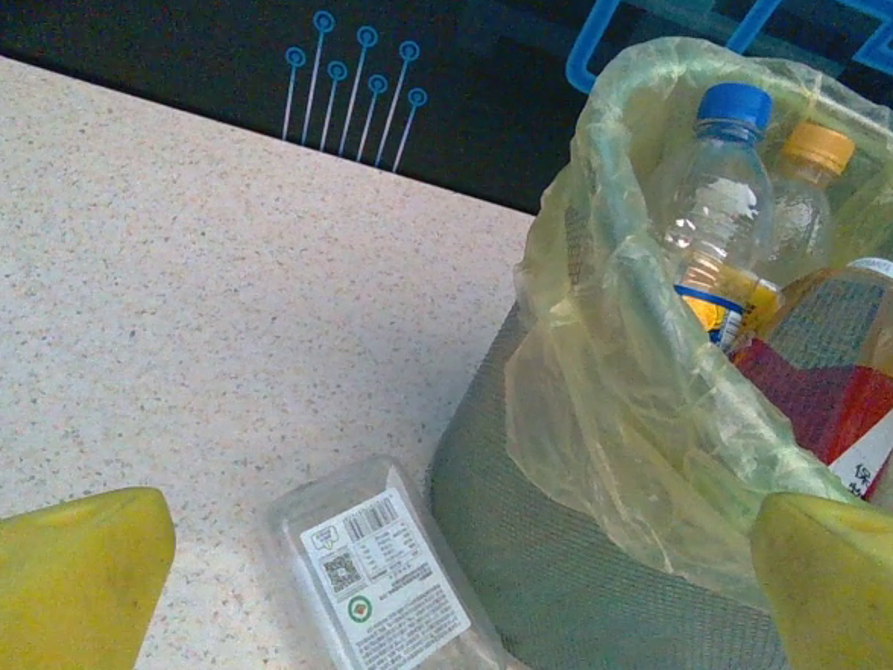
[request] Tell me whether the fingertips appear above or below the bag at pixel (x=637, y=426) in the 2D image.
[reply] below
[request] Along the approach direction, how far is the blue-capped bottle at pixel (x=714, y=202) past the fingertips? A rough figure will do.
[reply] about 0.18 m
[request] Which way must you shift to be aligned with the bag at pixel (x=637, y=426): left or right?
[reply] right
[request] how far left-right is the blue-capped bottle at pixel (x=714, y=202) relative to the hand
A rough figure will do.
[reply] right by 0.11 m
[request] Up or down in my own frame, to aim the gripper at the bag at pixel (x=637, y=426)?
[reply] down
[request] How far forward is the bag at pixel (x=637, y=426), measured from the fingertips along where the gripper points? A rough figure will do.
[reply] about 0.07 m
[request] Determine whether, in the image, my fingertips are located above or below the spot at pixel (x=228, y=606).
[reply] above
